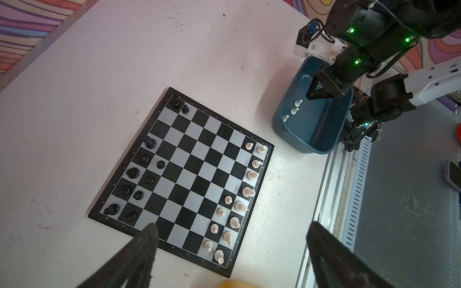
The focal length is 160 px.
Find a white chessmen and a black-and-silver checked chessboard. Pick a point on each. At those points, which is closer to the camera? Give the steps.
White chessmen: pixel (218, 254), depth: about 31.2 cm
Black-and-silver checked chessboard: pixel (204, 154), depth: about 35.6 cm
Depths: 31.2 < 35.6
Closer to the camera: white chessmen
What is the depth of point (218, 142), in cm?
37.0
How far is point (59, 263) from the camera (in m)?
0.275
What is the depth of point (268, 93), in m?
0.452
